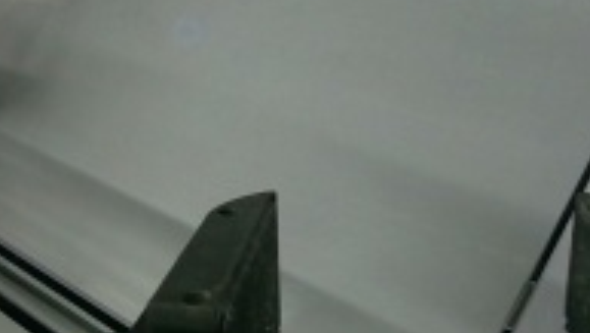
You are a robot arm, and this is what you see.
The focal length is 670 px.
[request] how much deeper in the frame is pixel 505,175 than pixel 47,328
[reply] Approximately 2.7 cm.
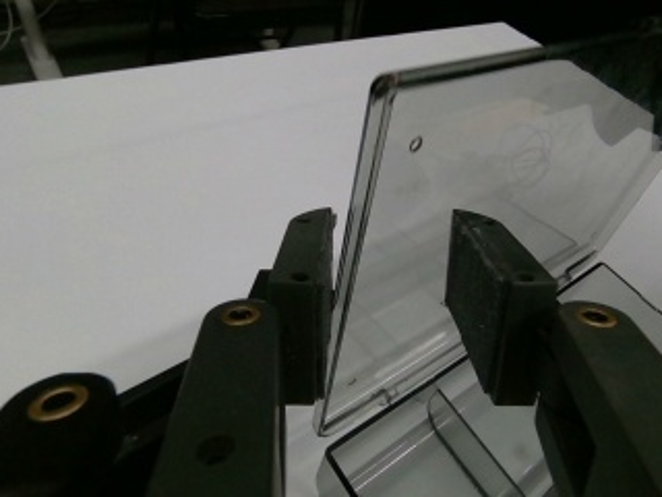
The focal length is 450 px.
[request] how much deeper in the frame is pixel 414,475 than pixel 638,355
[reply] Approximately 12.9 cm.
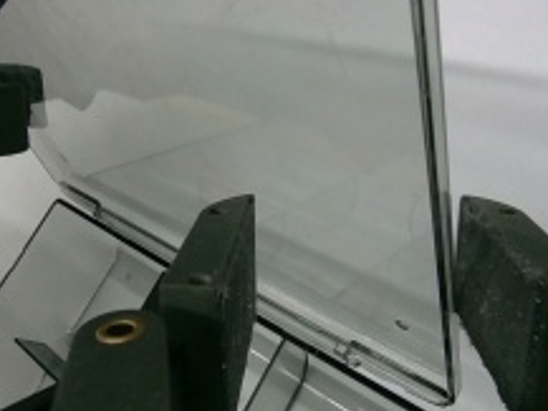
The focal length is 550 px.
[request] how much deeper in the frame is pixel 526,16 than pixel 223,389
[reply] Approximately 14.0 cm.
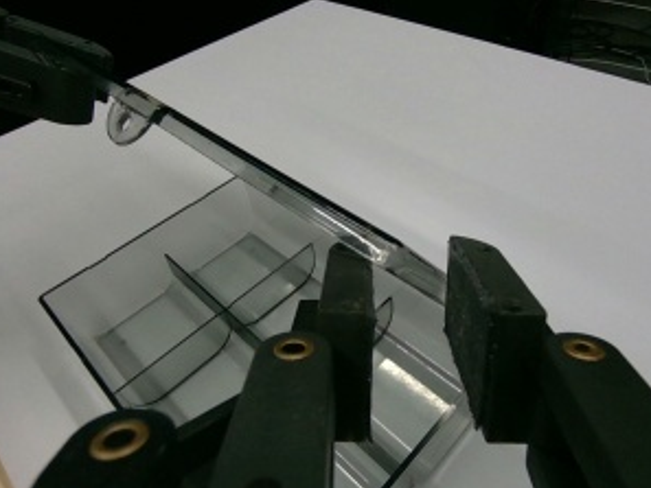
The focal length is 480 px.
[request] how much deeper in the frame is pixel 531,176 than pixel 117,340
[reply] Approximately 5.0 cm.
